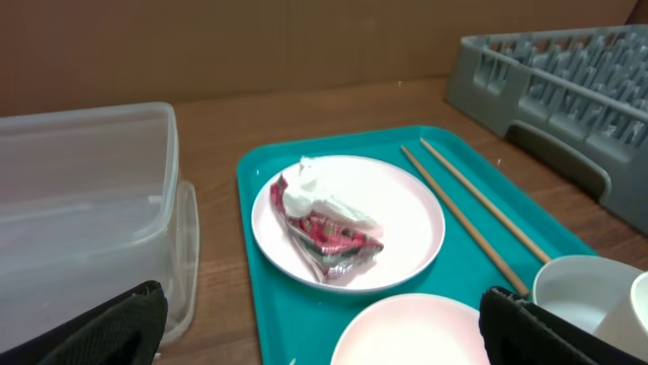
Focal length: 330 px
(1) Relative to the gripper's current aim, how far over and up or down is the teal plastic tray at column 305, row 314?
1) left 1.5 cm, then up 13.3 cm 2) left 1.5 cm, then down 13.3 cm
Solution: 2) left 1.5 cm, then down 13.3 cm
(2) What's the approach-axis offset to the teal plastic tray at column 305, row 314 from the fingertips?
1) 11.5 cm 2) 24.7 cm 3) 53.0 cm 4) 5.3 cm
Solution: 1) 11.5 cm
(3) How far off is the large white round plate at column 403, row 207 from the hand's fingertips?
1) 26.6 cm 2) 5.9 cm 3) 56.2 cm 4) 12.6 cm
Solution: 1) 26.6 cm
